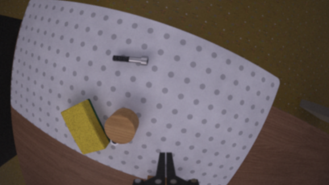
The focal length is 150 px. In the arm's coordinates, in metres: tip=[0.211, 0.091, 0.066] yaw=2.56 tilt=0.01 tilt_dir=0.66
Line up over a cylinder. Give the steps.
Cylinder: pixel (121, 125)
Spot straight below the gripper: (166, 121)
Gap right in the image ~ -0.067 m
Gap up in the image ~ 0.007 m (measured parallel to the ground, though from here the point appears below the landing spot)
Image right, in the arm's axes = (cos(yaw), sin(yaw)) = (cos(2.56), sin(2.56)) = (-0.836, 0.549)
Image up, in the arm's axes = (-sin(yaw), cos(yaw)) = (-0.549, -0.836)
Move = gap right * image right + gap up * image up = -0.067 * (-0.836, 0.549) + 0.007 * (-0.549, -0.836) = (0.052, -0.043) m
New position = tip + move = (0.211, 0.091) + (0.052, -0.043) = (0.263, 0.048) m
Distance to move = sqrt(0.052**2 + (-0.043)**2) = 0.067 m
Already lined up (within 0.02 m)? 0.067 >= 0.02, so no
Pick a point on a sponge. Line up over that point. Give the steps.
Sponge: pixel (86, 127)
Spot straight below the gripper: (166, 121)
Gap right in the image ~ -0.137 m
Gap up in the image ~ -0.005 m
Image right, in the arm's axes = (cos(yaw), sin(yaw)) = (cos(2.56), sin(2.56)) = (-0.836, 0.549)
Image up, in the arm's axes = (-sin(yaw), cos(yaw)) = (-0.549, -0.836)
Move = gap right * image right + gap up * image up = -0.137 * (-0.836, 0.549) + (-0.005) * (-0.549, -0.836) = (0.117, -0.071) m
New position = tip + move = (0.211, 0.091) + (0.117, -0.071) = (0.328, 0.020) m
Distance to move = sqrt(0.117**2 + (-0.071)**2) = 0.137 m
Already lined up (within 0.02 m)? 0.137 >= 0.02, so no
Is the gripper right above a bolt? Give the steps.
Bolt: pixel (131, 59)
Spot straight below the gripper: (166, 121)
Gap right in the image ~ -0.053 m
Gap up in the image ~ 0.105 m
Image right, in the arm's axes = (cos(yaw), sin(yaw)) = (cos(2.56), sin(2.56)) = (-0.836, 0.549)
Image up, in the arm's axes = (-sin(yaw), cos(yaw)) = (-0.549, -0.836)
Move = gap right * image right + gap up * image up = -0.053 * (-0.836, 0.549) + 0.105 * (-0.549, -0.836) = (-0.013, -0.117) m
New position = tip + move = (0.211, 0.091) + (-0.013, -0.117) = (0.198, -0.026) m
Distance to move = sqrt((-0.013)**2 + (-0.117)**2) = 0.118 m
Lined up (within 0.02 m)? 0.118 >= 0.02, so no
